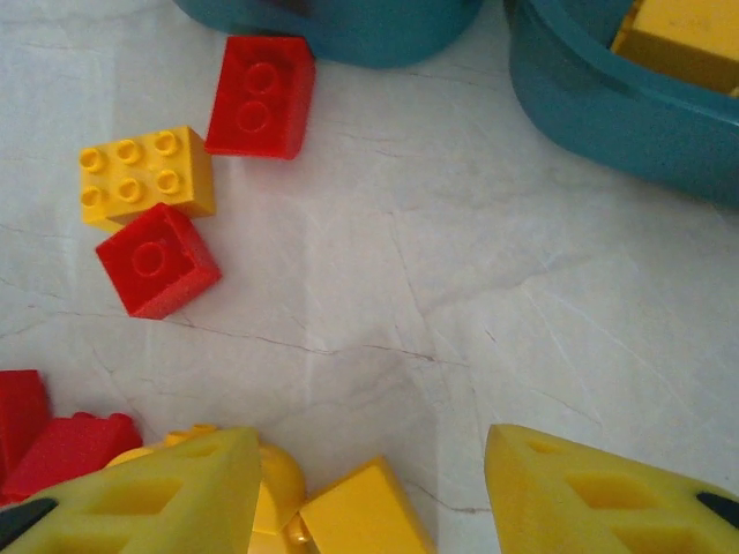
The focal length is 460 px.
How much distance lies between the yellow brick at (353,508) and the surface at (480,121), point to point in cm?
14.9 centimeters
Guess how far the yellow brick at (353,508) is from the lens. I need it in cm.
14.8 centimeters
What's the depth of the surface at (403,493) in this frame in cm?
15.7 centimeters
